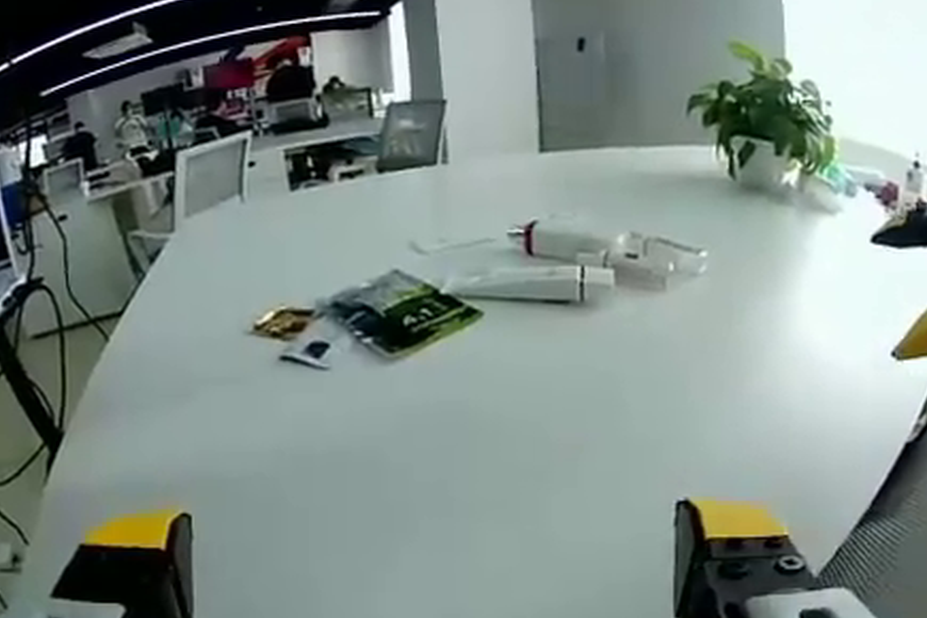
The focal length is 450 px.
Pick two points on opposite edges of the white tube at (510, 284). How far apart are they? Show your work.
True size ≈ 18.7 cm
Opposite edges: (446, 284), (614, 284)
Size in the image = 614 − 446 = 168 px
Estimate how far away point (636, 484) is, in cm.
24.9
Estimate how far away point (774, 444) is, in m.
0.249
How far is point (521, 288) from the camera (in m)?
0.472
